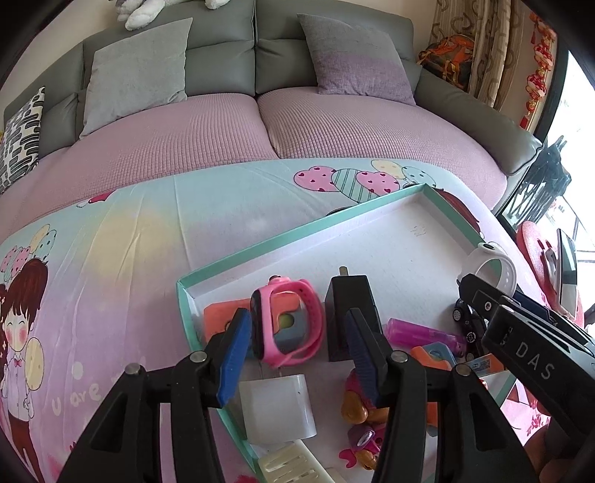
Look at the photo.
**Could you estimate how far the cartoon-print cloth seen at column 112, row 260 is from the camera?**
Somewhere near 18.6 cm.

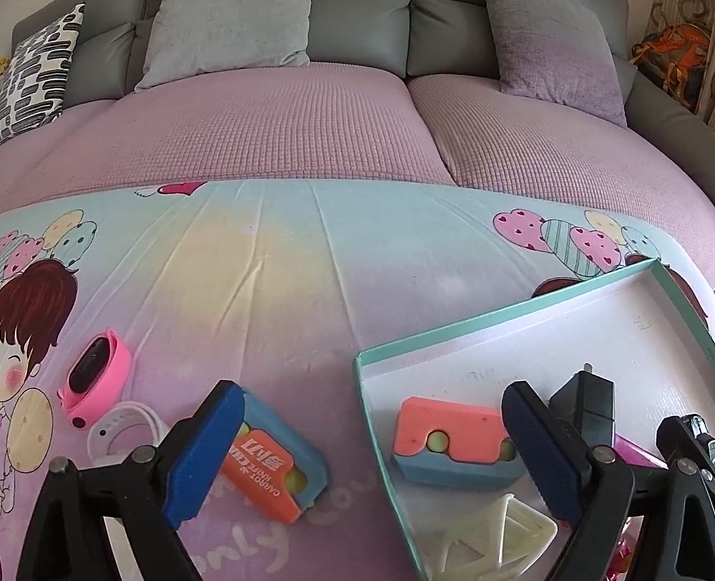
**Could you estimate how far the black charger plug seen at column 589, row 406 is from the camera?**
Somewhere near 13.1 cm.

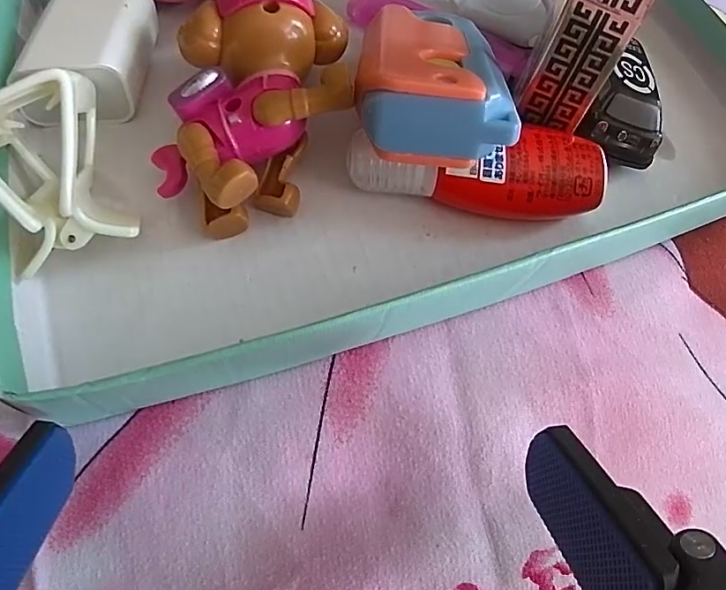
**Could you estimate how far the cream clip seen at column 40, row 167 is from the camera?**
Somewhere near 13.5 cm.

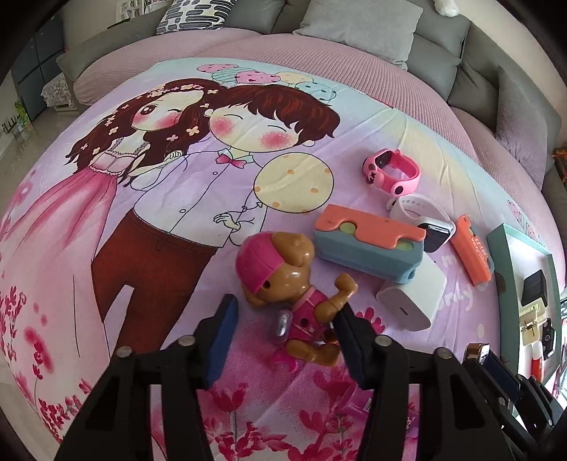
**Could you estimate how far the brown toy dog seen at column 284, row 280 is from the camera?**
Somewhere near 10.2 cm.

